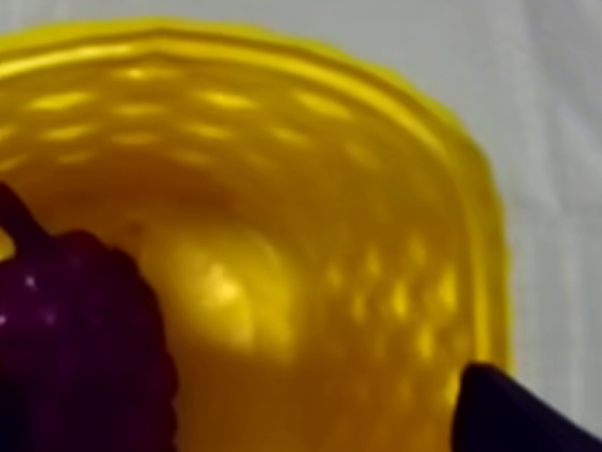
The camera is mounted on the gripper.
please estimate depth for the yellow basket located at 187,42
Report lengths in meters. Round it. It's roughly 0.17 meters from the lens.
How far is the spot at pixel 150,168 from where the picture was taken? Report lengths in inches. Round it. Estimated at 9 inches.
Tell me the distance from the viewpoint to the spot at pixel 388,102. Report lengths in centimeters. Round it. About 18 centimeters.
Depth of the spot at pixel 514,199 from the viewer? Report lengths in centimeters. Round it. It's 29 centimeters away.
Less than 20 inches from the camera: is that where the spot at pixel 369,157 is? Yes
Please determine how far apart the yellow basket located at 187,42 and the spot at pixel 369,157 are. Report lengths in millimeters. Just about 67 millimeters.
